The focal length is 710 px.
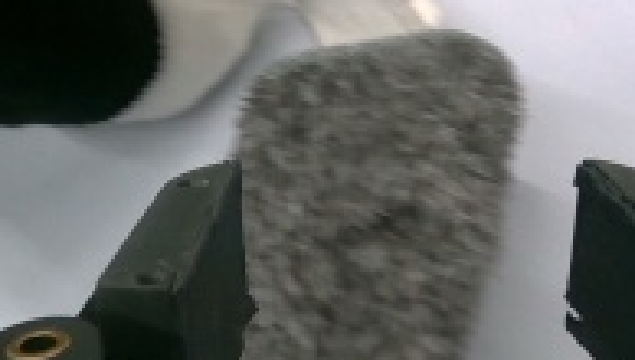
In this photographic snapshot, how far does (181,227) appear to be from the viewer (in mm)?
83

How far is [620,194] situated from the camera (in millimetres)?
89

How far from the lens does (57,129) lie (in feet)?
0.853

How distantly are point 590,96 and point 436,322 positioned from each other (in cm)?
8.8

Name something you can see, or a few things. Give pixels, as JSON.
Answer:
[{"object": "strip", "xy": [374, 270]}]

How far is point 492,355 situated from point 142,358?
0.118 metres

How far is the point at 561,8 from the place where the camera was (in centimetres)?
22.5

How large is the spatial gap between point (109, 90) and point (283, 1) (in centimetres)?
7.7

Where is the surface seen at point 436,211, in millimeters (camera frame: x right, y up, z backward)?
(29, -7, -169)

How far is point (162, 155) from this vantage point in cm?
23.7

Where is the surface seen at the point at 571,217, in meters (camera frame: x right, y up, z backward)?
(0.067, -0.010, -0.183)

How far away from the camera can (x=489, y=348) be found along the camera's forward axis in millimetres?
170

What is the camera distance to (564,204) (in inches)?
7.32

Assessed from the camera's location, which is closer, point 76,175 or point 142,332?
point 142,332

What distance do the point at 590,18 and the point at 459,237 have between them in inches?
3.87

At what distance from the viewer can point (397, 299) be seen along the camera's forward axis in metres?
0.163

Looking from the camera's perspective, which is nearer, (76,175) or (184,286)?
(184,286)
